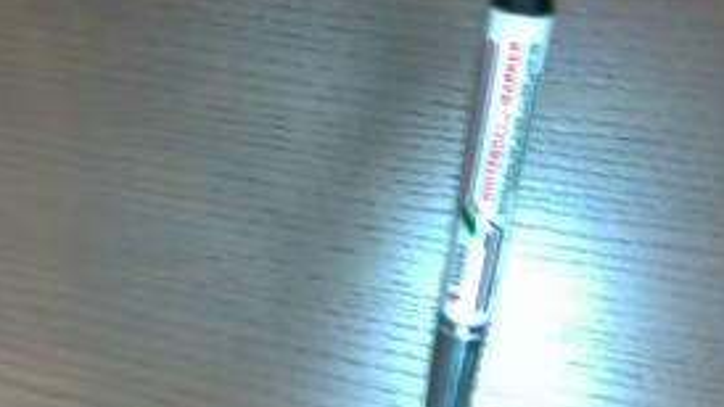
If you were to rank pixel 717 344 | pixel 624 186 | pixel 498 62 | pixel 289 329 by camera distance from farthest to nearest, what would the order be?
pixel 289 329
pixel 717 344
pixel 624 186
pixel 498 62

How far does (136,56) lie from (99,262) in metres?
0.076

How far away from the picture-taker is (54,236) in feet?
0.906

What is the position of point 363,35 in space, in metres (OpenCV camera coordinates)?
(0.000, -0.044, 0.226)

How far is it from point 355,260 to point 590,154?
7.5 centimetres

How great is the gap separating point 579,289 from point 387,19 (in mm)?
96

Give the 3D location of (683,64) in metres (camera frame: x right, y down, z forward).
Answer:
(0.079, -0.034, 0.217)

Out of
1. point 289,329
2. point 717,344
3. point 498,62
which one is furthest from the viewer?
point 289,329

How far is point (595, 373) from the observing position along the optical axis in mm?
267

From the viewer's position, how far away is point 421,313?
10.54 inches

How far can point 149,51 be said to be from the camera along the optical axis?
0.781ft

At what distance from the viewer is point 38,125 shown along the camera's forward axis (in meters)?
0.256

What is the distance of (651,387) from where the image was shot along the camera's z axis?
0.872 ft

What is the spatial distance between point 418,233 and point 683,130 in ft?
0.251

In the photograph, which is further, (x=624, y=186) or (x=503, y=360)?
(x=503, y=360)

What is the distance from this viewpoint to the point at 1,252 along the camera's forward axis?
11.15 inches

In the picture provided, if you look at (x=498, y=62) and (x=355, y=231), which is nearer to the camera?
(x=498, y=62)

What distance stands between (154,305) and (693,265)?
0.165 m

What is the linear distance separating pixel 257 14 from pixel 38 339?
150 millimetres

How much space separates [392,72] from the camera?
230 millimetres

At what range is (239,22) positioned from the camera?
23.0cm

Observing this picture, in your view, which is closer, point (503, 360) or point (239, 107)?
point (239, 107)

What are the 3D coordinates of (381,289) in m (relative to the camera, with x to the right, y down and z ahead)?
(0.005, 0.026, 0.265)
